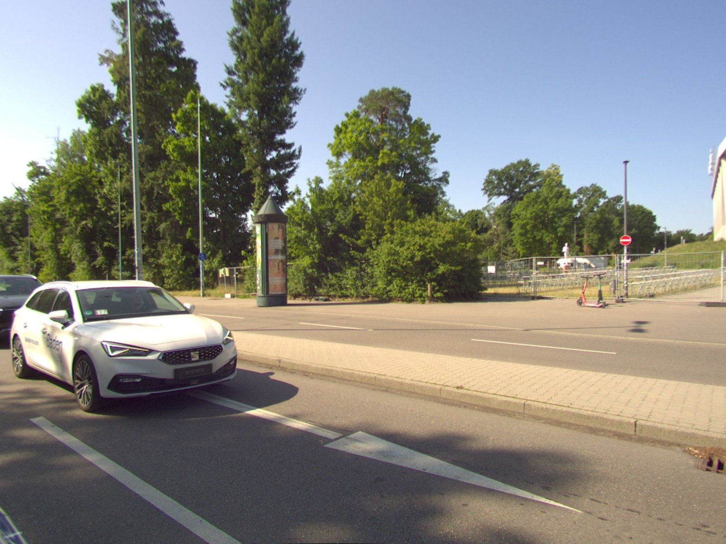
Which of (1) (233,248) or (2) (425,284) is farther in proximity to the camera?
(1) (233,248)

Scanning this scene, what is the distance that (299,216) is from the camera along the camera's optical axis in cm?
2489

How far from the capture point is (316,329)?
1329 cm

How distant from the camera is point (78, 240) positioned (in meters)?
48.1

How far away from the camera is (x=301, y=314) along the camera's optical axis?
18.5m

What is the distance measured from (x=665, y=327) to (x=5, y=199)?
94418mm

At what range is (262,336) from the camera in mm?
10592

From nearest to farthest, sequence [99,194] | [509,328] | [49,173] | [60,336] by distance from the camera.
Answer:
[60,336]
[509,328]
[99,194]
[49,173]

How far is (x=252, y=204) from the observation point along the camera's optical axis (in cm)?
3696

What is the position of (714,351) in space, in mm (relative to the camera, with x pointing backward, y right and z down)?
(-9462, 6971, 1543)

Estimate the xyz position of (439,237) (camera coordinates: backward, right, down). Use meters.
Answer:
(-21.94, 3.62, -1.60)

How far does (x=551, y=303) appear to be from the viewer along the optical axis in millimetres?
20438

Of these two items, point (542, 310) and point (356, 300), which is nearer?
point (542, 310)

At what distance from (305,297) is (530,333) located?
16.0 m

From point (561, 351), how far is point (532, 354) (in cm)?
70

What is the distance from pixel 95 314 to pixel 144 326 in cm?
155

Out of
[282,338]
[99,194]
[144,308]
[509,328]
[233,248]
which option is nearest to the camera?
[144,308]

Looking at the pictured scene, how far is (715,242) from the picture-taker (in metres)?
72.3

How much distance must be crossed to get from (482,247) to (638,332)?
10.9 meters

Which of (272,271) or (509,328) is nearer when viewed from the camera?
(509,328)

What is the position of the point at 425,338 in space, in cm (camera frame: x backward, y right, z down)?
(-1120, 151, 160)

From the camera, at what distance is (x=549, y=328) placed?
535 inches

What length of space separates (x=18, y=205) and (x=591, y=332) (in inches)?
3619
